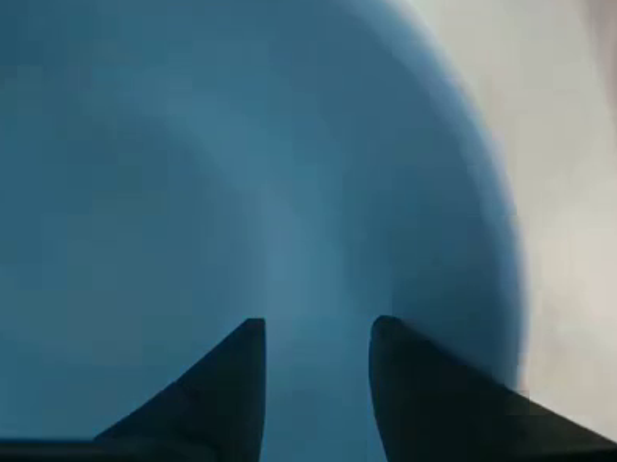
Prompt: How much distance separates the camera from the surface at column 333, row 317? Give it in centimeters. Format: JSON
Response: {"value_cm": 14.2}

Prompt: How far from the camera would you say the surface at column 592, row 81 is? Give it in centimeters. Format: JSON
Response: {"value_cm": 13.2}

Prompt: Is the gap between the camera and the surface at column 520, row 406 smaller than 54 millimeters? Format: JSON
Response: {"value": false}

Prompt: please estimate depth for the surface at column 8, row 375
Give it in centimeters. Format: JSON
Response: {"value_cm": 15.2}

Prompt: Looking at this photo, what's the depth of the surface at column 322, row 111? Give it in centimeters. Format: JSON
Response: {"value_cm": 12.9}

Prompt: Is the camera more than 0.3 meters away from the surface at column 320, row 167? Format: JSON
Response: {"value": false}

